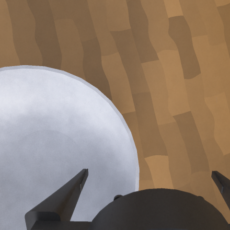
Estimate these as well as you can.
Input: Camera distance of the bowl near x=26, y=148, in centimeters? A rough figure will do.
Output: ~21 cm
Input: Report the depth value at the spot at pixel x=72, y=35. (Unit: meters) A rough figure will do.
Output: ~0.23 m
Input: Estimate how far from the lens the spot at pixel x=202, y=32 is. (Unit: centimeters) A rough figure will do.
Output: ~23 cm
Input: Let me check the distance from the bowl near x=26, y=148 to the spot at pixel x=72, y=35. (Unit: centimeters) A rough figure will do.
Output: ~14 cm
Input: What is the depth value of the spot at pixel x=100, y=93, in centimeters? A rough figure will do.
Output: ~17 cm
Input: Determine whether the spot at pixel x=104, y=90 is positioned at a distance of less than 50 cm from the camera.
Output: yes
